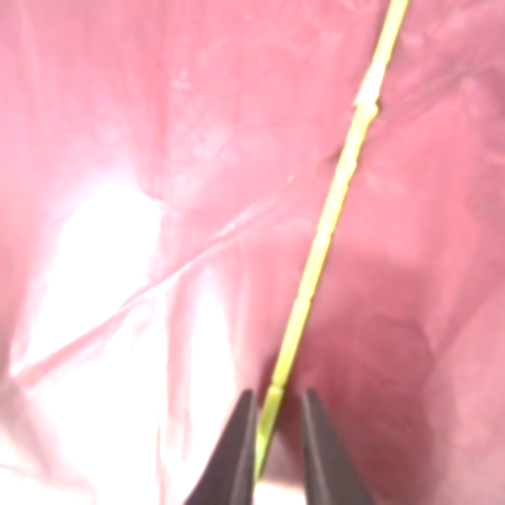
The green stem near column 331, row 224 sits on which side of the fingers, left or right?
Right.
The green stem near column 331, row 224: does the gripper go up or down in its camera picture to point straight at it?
Up.
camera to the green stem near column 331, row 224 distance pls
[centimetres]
~9.8 centimeters.
